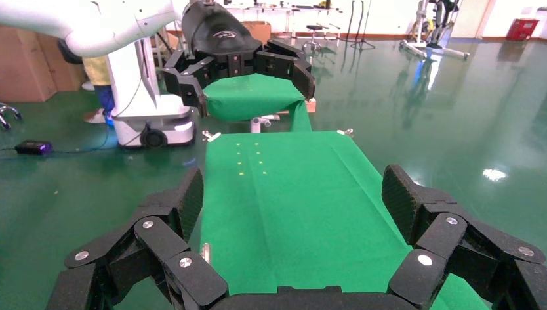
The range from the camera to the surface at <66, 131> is 219 cm.
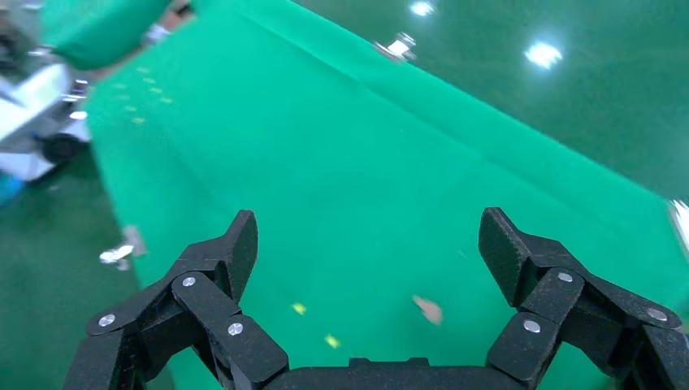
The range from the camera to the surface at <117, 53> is 124 cm.
